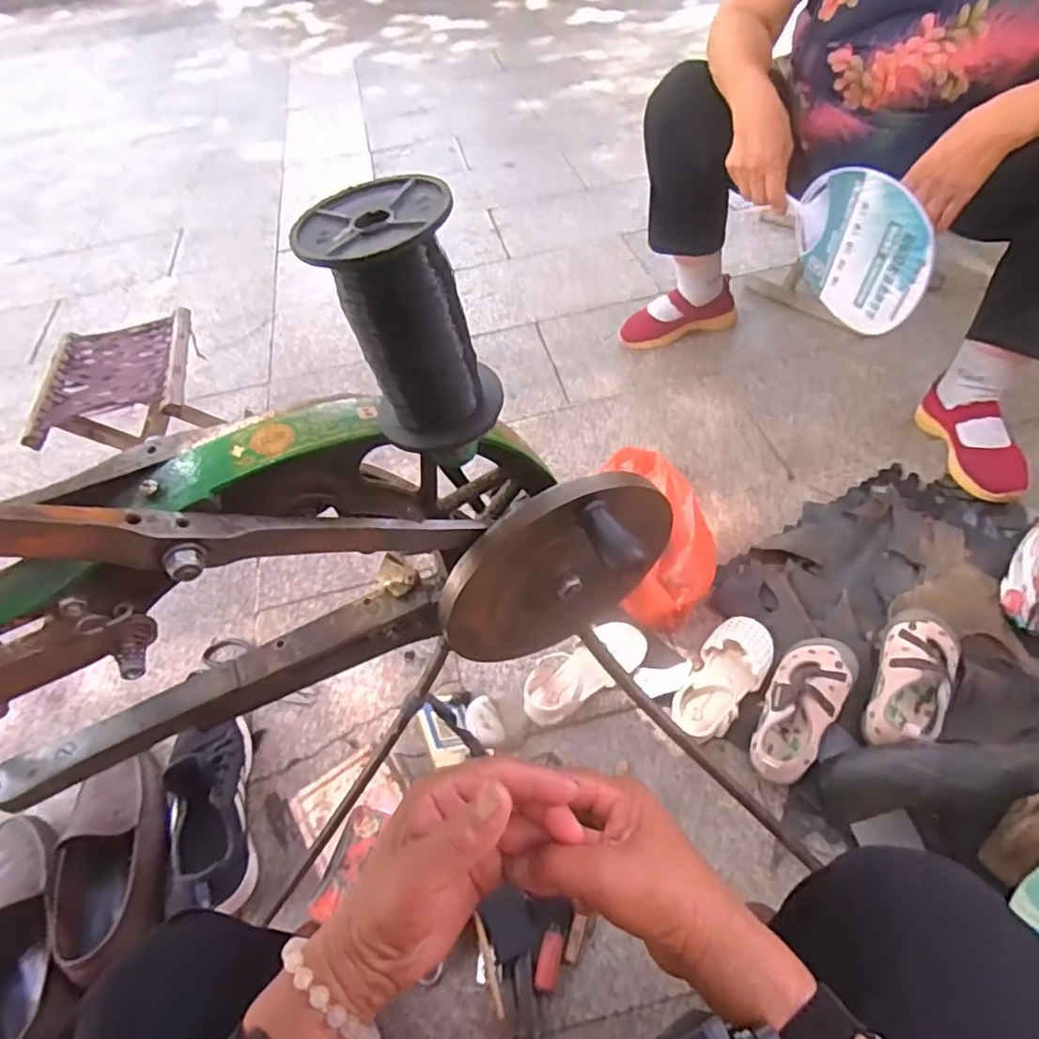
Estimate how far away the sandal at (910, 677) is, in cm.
71.1
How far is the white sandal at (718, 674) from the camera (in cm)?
78.7
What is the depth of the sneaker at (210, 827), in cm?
76.9
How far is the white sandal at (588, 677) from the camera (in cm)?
81.0
